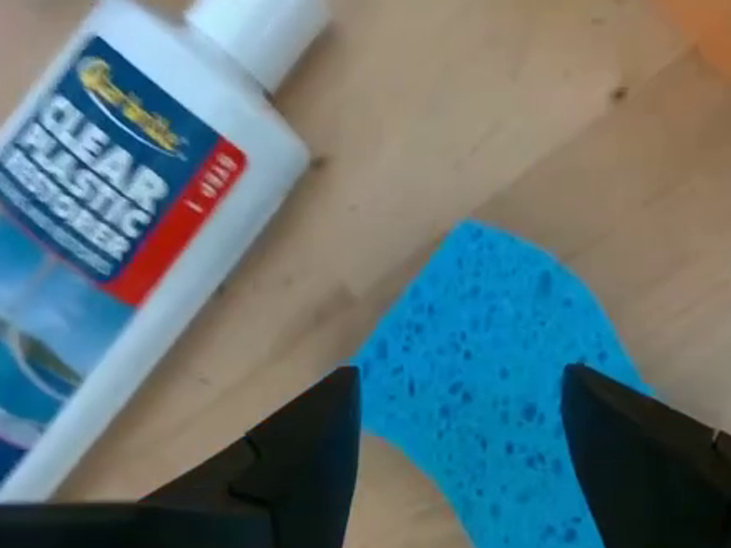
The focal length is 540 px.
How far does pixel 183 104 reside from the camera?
125 millimetres

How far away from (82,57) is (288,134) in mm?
47

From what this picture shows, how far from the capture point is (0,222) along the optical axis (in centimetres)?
13.0

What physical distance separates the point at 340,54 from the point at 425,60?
25mm

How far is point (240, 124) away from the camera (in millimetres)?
128

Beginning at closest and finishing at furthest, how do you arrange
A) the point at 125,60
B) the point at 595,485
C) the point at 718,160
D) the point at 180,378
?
1. the point at 595,485
2. the point at 125,60
3. the point at 718,160
4. the point at 180,378

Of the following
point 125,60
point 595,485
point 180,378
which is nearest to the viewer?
point 595,485

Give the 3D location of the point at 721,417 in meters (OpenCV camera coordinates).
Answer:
(0.104, 0.042, 0.148)

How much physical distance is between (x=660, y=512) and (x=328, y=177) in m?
0.122

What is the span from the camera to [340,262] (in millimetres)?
163

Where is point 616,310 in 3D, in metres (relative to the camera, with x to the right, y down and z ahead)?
(0.073, 0.011, 0.151)

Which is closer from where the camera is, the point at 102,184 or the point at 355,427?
the point at 355,427

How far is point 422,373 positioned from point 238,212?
6.6 centimetres

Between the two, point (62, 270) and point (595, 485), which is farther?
point (62, 270)

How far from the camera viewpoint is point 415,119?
0.514ft

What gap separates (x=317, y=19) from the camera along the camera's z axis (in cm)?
14.2

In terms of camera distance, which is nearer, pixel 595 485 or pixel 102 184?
pixel 595 485

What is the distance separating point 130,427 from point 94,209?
7.9 cm

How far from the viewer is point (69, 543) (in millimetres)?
36

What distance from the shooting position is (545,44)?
0.493 ft

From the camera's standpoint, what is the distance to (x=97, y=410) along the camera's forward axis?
0.143 metres

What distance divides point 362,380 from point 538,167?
79 millimetres

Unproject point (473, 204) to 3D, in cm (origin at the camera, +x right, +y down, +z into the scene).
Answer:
(3.2, -2.0, 15.5)
